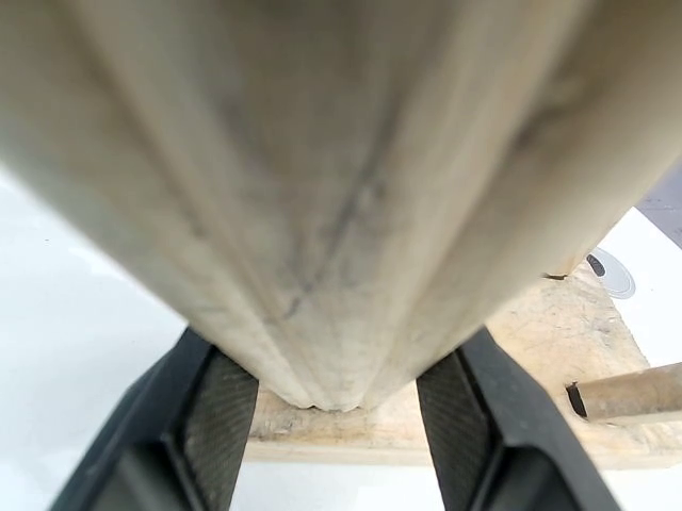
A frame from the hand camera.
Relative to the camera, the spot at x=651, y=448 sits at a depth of 0.123 m.
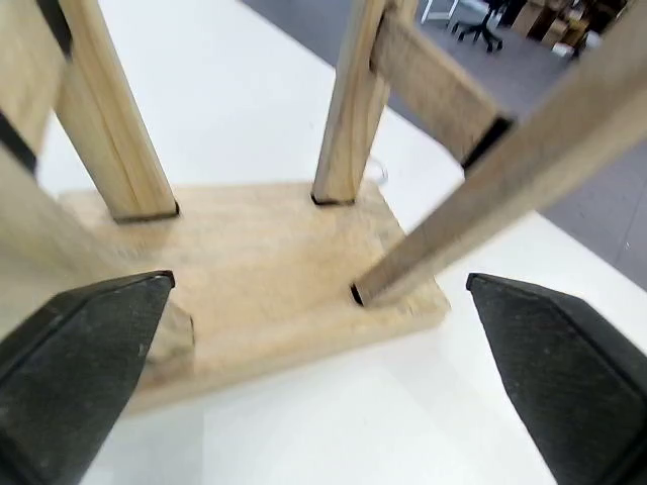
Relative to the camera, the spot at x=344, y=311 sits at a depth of 0.192 m.
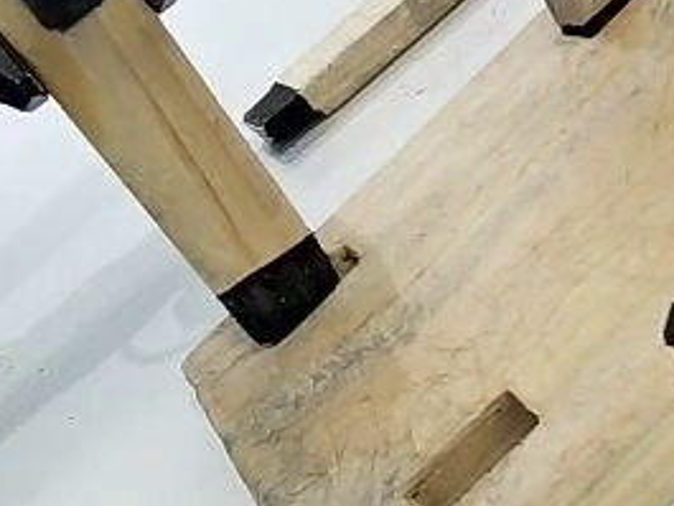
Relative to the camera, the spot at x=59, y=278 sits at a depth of 0.410 m.
